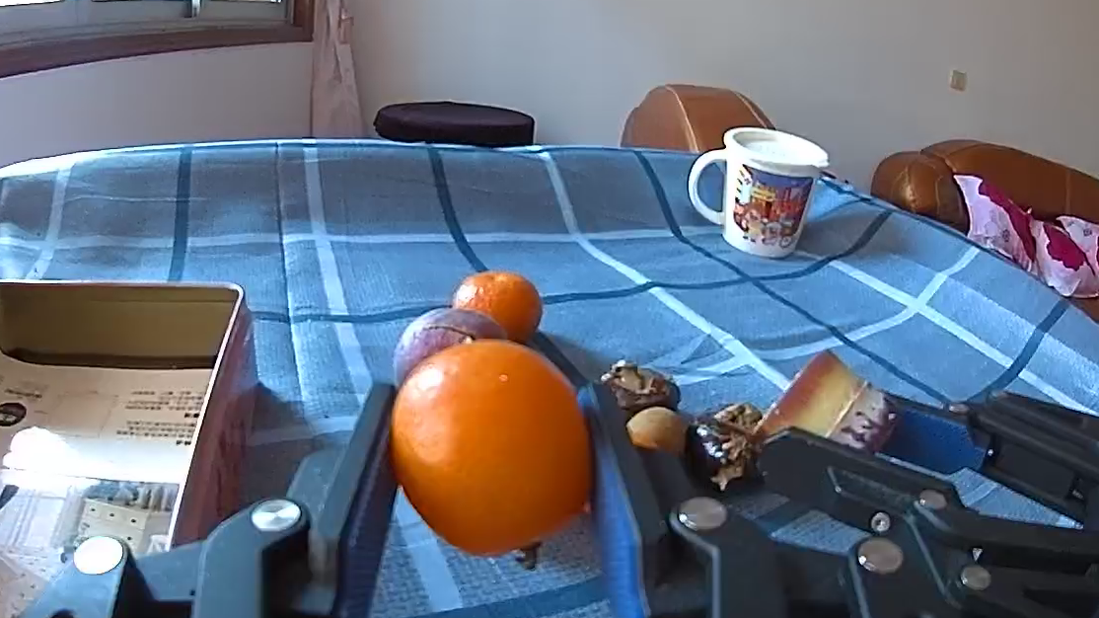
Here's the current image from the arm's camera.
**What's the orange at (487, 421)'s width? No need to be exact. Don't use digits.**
Three centimetres

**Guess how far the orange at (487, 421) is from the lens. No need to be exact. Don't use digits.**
Nine centimetres

